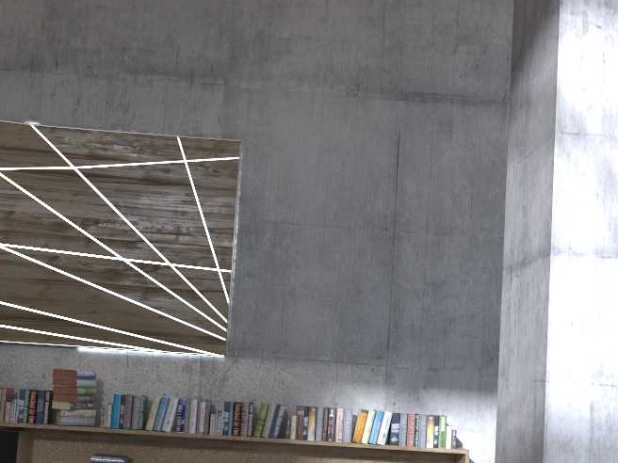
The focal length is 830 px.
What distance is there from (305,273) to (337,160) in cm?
84

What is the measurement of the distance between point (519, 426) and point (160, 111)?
13.3ft

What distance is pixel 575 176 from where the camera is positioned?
2.44 metres

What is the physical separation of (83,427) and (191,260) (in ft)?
4.40

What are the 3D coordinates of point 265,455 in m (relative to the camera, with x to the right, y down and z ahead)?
(-0.30, 1.53, 5.53)

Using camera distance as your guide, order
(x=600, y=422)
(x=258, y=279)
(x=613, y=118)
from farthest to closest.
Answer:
(x=258, y=279), (x=613, y=118), (x=600, y=422)

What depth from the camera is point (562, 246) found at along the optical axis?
240 centimetres

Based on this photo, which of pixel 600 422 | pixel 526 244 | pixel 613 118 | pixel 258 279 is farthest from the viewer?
pixel 258 279

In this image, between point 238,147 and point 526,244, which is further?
point 238,147

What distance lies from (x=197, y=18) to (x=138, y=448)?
306 centimetres

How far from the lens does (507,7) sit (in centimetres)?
619

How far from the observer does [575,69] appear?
2.49 meters

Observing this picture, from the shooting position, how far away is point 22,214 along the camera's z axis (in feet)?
18.5

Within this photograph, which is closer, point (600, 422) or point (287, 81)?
point (600, 422)

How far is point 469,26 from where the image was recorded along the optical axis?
6149 millimetres

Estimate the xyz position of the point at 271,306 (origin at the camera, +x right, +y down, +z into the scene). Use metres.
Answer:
(-0.26, 0.52, 5.72)

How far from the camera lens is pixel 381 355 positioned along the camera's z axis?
570 centimetres

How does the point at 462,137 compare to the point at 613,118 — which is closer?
the point at 613,118

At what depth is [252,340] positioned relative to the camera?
18.6 ft

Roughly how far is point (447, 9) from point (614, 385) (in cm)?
433

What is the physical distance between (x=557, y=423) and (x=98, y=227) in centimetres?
407

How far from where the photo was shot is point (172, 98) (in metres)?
5.94

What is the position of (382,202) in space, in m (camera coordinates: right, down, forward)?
(0.52, -0.20, 5.89)
